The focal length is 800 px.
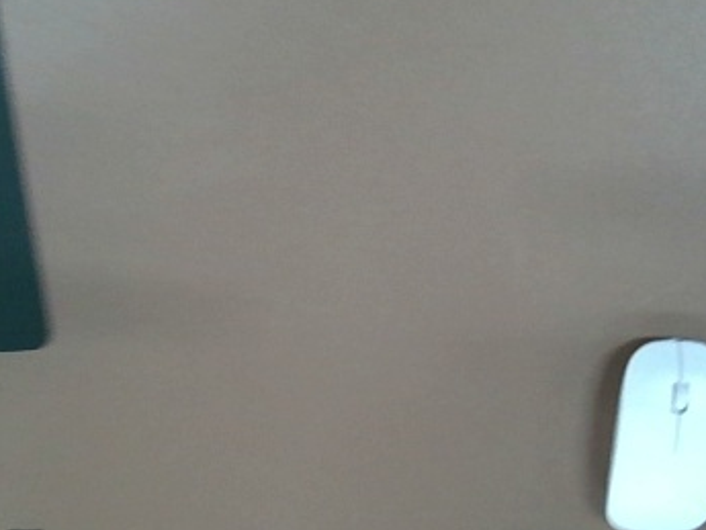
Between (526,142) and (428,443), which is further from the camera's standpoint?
(428,443)

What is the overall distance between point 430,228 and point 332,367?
0.304ft

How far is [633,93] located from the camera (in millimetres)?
394

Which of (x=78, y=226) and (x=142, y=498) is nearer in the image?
(x=78, y=226)

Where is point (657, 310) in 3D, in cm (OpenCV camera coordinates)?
(15.9, 2.4, 41.7)

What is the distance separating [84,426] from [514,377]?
9.55 inches

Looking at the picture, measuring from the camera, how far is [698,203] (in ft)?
1.327

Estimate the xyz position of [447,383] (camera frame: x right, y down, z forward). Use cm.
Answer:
(5.1, 6.4, 43.1)

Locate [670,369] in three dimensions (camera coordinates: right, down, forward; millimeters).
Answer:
(161, 53, 406)

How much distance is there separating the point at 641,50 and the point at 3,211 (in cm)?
33.8

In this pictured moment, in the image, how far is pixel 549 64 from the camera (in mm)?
393

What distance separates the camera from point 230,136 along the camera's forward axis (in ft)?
1.334

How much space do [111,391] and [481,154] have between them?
0.789 ft

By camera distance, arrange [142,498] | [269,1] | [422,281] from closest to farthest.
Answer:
[269,1] → [422,281] → [142,498]

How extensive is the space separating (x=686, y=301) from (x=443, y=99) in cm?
16.5

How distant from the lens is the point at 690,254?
410 mm

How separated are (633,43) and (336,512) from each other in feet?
0.968

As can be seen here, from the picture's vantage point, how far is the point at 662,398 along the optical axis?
405mm

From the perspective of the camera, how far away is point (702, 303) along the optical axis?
0.416m

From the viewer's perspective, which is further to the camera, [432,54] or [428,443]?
[428,443]

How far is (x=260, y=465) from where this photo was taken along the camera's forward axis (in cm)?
44.7

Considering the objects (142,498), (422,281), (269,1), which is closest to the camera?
(269,1)

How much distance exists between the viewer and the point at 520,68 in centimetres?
39.4
